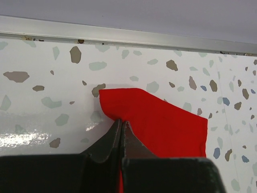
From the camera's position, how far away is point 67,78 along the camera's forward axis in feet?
0.556

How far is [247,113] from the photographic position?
255 millimetres

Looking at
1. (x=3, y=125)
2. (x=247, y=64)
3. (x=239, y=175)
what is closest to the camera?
(x=3, y=125)

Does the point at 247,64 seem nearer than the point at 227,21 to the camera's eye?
No

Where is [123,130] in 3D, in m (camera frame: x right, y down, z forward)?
(-0.006, 0.024, 0.116)

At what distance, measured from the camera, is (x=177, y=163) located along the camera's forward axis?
0.107ft

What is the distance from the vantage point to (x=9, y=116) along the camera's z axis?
0.146m

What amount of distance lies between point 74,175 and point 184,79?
8.46 inches

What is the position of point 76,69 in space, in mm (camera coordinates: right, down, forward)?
(-61, -31, 175)

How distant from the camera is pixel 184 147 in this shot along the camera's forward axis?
0.200 metres

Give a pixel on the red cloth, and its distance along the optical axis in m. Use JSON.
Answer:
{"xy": [160, 125], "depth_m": 0.193}

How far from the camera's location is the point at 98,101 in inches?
6.96

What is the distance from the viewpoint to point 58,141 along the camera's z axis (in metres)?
0.156

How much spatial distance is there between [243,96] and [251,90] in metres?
0.024

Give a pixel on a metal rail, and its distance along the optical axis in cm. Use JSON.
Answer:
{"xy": [120, 33], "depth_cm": 21.8}

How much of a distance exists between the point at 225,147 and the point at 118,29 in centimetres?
23.0

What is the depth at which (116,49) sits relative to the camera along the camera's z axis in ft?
0.642

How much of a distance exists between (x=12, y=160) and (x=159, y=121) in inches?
6.75

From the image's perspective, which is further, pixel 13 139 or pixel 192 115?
pixel 192 115
